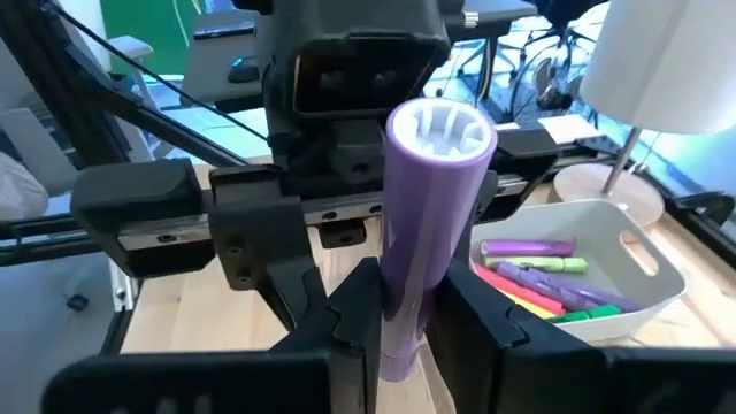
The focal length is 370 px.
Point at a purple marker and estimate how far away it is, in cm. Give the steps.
Pixel: (499, 247)
Edges: (480, 247), (574, 248)
Apparent span = sqrt((574 - 480)**2 + (248 - 247)**2) = 94 px
Physical span ~ 12.0 cm
Distance from the camera = focal length * physical span / apparent span = 370 * 12.0 / 94 = 47.2 cm
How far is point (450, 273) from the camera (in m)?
0.090
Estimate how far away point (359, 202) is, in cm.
15.6
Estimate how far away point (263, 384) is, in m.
0.035
